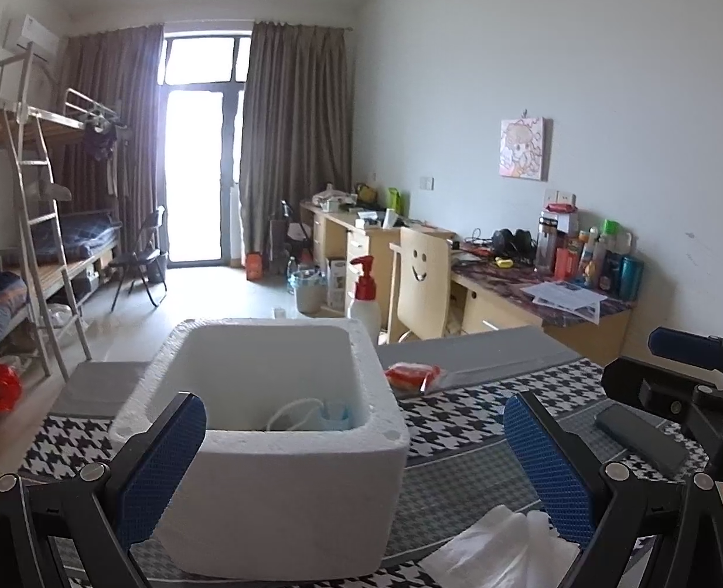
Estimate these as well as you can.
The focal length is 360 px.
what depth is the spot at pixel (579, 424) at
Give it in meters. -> around 0.422 m
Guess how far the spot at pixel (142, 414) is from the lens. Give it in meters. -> around 0.177 m
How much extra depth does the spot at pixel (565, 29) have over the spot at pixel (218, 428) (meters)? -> around 0.754 m
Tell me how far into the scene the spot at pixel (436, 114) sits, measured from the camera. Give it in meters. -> around 2.161 m
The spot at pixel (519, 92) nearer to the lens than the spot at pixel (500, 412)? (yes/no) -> no
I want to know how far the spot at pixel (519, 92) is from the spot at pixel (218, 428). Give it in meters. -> around 1.829 m
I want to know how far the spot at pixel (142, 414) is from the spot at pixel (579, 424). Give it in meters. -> around 0.517 m
